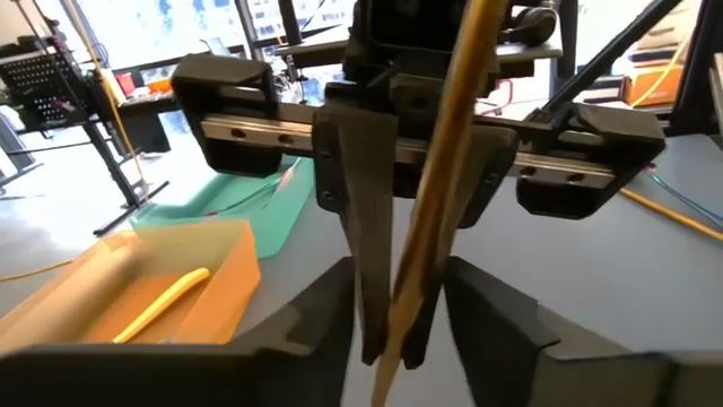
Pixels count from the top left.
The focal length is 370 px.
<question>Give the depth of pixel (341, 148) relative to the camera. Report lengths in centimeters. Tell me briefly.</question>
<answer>Pixel (341, 148) appears at a camera distance of 12.5 cm.</answer>
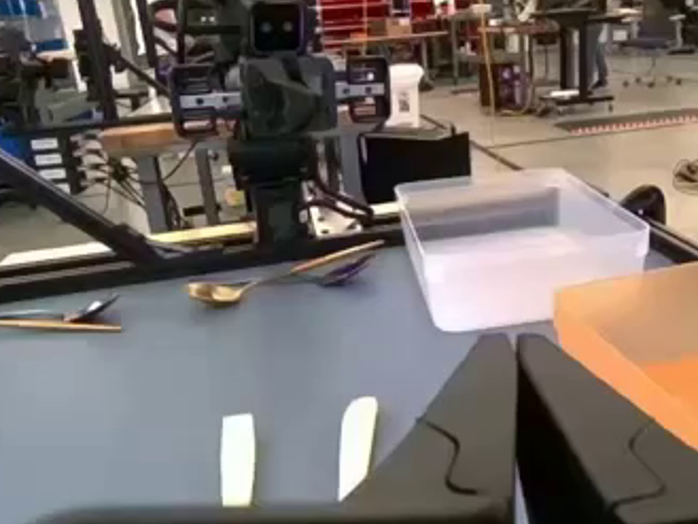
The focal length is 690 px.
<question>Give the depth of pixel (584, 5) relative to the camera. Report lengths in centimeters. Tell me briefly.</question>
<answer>Pixel (584, 5) appears at a camera distance of 483.1 cm.</answer>
